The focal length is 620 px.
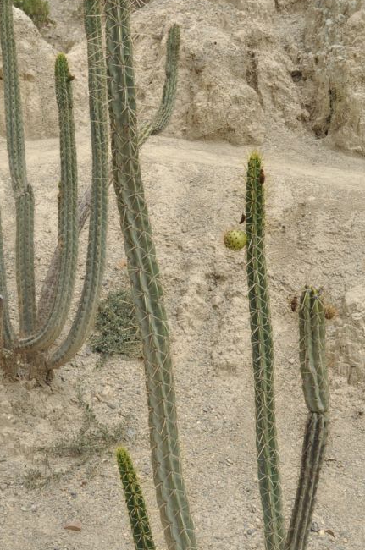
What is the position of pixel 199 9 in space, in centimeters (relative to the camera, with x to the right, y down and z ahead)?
(40, -633, 1500)

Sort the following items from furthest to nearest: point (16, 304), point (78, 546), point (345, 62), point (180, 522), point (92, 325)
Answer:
point (345, 62) → point (16, 304) → point (92, 325) → point (78, 546) → point (180, 522)

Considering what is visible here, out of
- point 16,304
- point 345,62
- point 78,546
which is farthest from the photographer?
point 345,62

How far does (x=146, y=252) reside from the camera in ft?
9.27

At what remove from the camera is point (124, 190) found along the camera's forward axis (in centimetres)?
275

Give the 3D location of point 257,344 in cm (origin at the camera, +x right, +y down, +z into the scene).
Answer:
(41, 38, 337)

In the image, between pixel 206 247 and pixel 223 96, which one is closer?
pixel 206 247

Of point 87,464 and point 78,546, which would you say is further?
point 87,464

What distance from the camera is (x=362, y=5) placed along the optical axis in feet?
43.5

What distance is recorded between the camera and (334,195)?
10301mm

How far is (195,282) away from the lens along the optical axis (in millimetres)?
8964

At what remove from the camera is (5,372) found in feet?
22.2

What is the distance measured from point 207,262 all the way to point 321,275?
5.46ft

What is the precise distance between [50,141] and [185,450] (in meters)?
9.23

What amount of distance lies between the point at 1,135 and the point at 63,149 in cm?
849

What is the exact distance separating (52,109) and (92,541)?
1130 cm

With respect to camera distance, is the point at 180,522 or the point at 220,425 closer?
the point at 180,522

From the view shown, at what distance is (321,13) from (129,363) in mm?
10143

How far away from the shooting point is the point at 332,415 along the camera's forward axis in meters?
7.47

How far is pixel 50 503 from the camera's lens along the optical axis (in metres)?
5.54

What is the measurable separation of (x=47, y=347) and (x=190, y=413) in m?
1.92

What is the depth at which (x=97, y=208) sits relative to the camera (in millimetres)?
5802

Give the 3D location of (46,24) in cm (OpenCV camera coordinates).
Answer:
(-437, -799, 2001)
